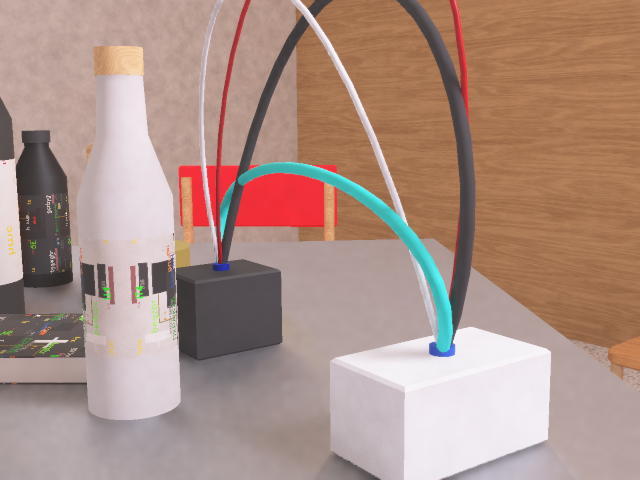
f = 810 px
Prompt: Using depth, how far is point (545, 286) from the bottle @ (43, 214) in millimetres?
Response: 2990 mm.

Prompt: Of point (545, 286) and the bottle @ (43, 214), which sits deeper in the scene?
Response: Point (545, 286).

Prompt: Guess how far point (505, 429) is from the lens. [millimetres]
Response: 446 mm.

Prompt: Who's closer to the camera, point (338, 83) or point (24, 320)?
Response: Point (24, 320).

